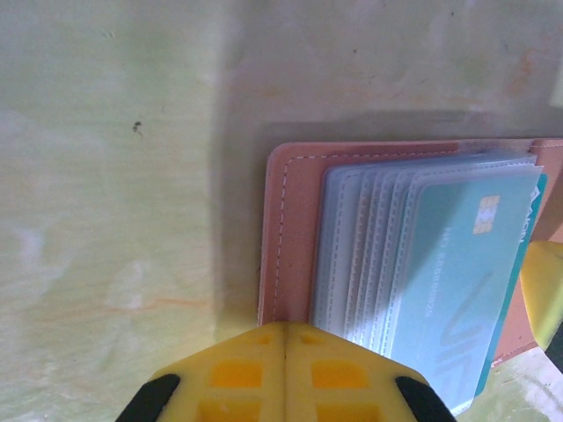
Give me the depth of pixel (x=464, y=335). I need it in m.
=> 0.109 metres
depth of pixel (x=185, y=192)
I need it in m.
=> 0.072 metres
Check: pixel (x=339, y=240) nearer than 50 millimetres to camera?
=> no
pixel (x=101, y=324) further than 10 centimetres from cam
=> no
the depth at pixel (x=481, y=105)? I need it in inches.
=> 4.2 inches
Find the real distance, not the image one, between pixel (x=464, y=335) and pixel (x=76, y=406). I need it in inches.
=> 4.3 inches
